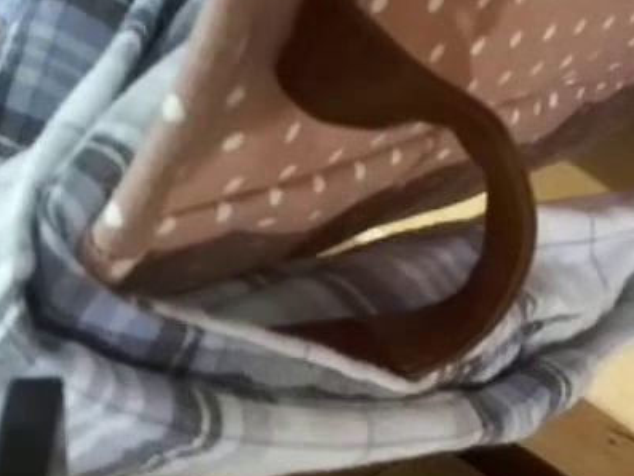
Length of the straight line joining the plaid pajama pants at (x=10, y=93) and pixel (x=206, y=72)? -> 0.115 m.
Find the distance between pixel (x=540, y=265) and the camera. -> 0.360 m.
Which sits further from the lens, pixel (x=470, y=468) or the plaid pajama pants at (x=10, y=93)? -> Pixel (x=470, y=468).
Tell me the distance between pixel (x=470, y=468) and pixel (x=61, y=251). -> 0.955 m.
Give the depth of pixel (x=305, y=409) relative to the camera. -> 0.263 m.
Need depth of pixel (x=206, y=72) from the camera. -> 0.198 m.
